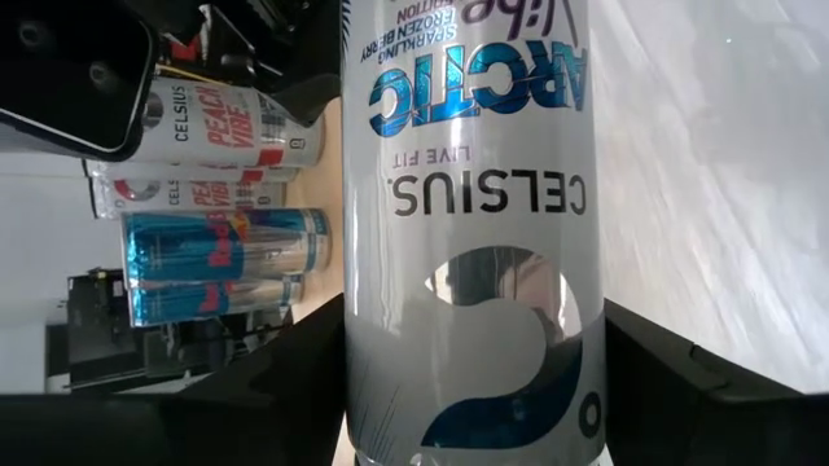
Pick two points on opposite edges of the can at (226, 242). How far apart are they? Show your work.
True span ≈ 4.7 cm
Opposite edges: (225, 212), (228, 280)
Span in the image = √((228 - 225)² + (280 - 212)²) = 68 px
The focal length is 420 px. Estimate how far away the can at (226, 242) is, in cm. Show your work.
Distance from the camera = focal length × true span / span in the image = 420 × 4.7 / 68 = 29.0 cm
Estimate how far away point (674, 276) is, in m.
0.251
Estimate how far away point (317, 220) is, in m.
0.320
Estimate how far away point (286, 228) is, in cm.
30.4
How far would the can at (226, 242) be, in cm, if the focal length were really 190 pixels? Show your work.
Distance from the camera = focal length × true span / span in the image = 190 × 4.7 / 68 = 13.1 cm
